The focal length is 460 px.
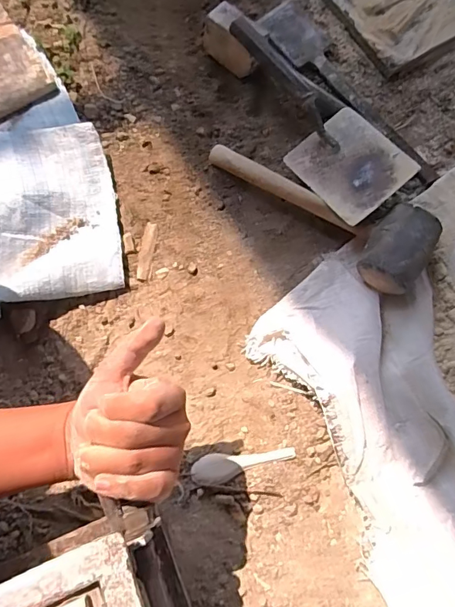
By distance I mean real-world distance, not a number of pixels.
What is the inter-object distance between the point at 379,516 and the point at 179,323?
0.301 m

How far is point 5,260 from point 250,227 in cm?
28.8

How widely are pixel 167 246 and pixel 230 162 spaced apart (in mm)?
132

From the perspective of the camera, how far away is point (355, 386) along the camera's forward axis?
46.9 centimetres

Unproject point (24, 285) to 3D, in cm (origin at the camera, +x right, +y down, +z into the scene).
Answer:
(-22.3, -2.1, 51.1)

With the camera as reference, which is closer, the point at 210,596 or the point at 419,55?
the point at 210,596

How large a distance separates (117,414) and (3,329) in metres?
0.280

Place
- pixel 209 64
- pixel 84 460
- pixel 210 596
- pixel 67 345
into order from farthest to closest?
1. pixel 209 64
2. pixel 67 345
3. pixel 210 596
4. pixel 84 460

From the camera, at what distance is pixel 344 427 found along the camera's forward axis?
0.470 metres

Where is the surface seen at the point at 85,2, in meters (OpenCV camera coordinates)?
(-0.199, -0.424, 0.624)

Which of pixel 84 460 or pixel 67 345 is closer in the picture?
pixel 84 460

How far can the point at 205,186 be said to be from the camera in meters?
0.582

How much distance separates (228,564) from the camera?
0.502 meters

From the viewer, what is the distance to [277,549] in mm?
502

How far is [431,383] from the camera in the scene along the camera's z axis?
1.678 ft

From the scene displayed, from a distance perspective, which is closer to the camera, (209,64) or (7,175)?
(7,175)

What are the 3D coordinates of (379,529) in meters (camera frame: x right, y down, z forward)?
(0.159, 0.234, 0.487)

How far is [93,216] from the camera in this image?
1.841ft

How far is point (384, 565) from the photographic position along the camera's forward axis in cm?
49.0

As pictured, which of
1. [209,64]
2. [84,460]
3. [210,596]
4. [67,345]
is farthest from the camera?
[209,64]

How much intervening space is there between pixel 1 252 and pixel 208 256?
0.763ft

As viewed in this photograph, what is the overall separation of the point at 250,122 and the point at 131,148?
16.1cm

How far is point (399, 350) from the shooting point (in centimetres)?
52.3
